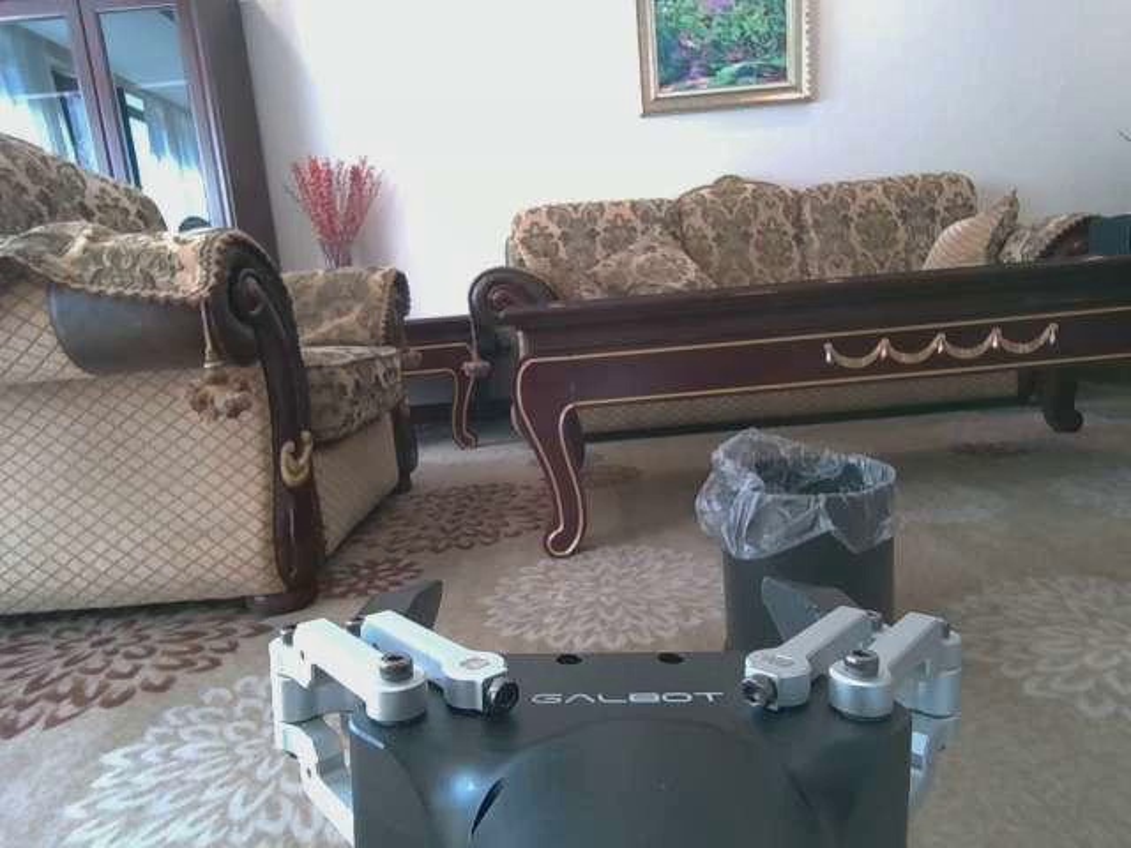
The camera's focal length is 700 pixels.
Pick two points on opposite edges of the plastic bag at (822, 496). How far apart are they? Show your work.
True size ≈ 23.5 cm
Opposite edges: (699, 492), (893, 499)
Size in pixels = √((893 − 699)² + (499 − 492)²) = 194 px
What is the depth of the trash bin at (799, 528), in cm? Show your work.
True size ≈ 20.8 cm
Opposite edges: (722, 546), (893, 508)
Size in pixels = √((893 − 722)² + (546 − 508)²) = 175 px
Distance = focal length × true size / size in pixels = 700 × 20.8 / 175 = 83.2 cm
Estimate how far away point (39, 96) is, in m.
2.911
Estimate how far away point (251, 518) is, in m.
1.197
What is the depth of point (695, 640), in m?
1.034
